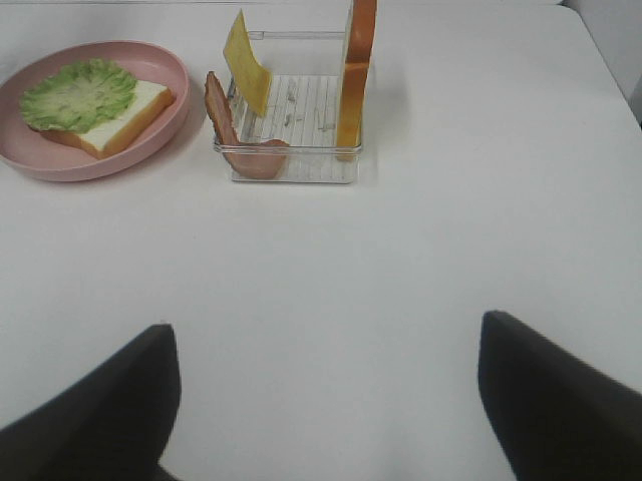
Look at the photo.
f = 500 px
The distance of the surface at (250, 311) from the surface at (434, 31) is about 17.2 inches.
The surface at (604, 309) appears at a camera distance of 14.9 inches.
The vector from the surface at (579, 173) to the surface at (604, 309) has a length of 5.7 inches.
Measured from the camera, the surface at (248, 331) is 14.8 inches away.
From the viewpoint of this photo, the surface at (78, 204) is 18.1 inches away.
